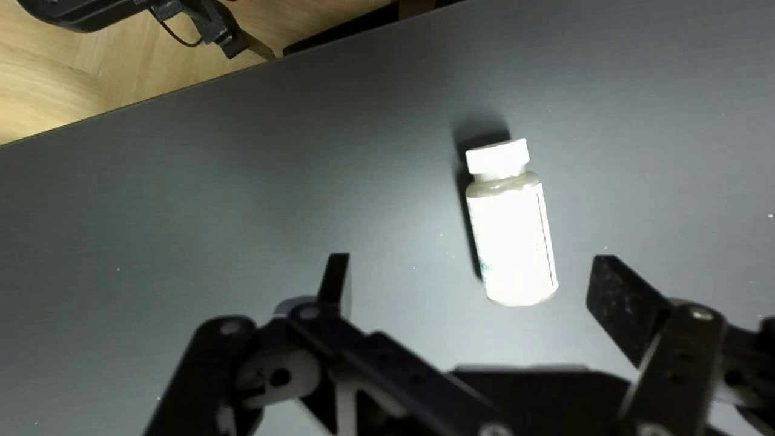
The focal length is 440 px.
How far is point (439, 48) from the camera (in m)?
0.31
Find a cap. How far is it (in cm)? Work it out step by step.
Location: (496, 158)
Endpoints: (467, 165), (528, 152)
Span in pixels = sqrt((528 - 467)^2 + (165 - 152)^2) = 62 px
Actual span: about 4.0 cm
Distance from the camera = focal length * actual span / span in pixels = 440 * 4.0 / 62 = 28.4 cm
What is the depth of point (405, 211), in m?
0.34
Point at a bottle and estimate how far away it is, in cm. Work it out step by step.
Location: (504, 192)
Endpoints: (495, 144), (526, 305)
Span in pixels = sqrt((526 - 495)^2 + (305 - 144)^2) = 164 px
Actual span: about 11.0 cm
Distance from the camera = focal length * actual span / span in pixels = 440 * 11.0 / 164 = 29.5 cm
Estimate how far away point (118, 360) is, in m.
0.36
